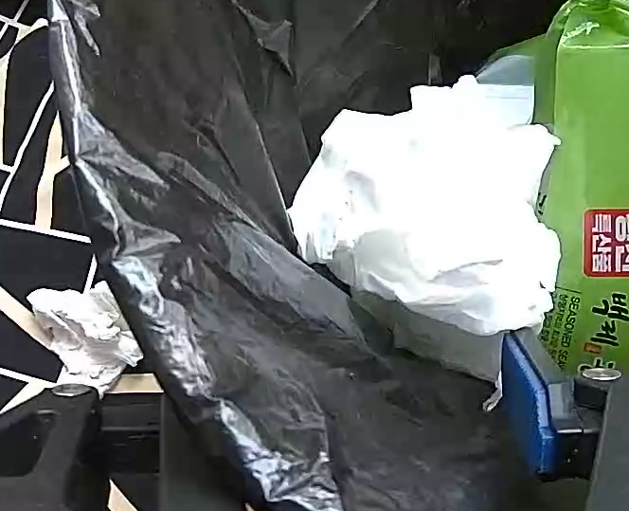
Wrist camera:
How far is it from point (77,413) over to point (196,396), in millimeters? 23 mm
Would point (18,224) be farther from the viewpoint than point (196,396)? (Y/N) Y
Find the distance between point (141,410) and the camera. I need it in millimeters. 100 mm
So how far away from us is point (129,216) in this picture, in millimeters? 89 mm
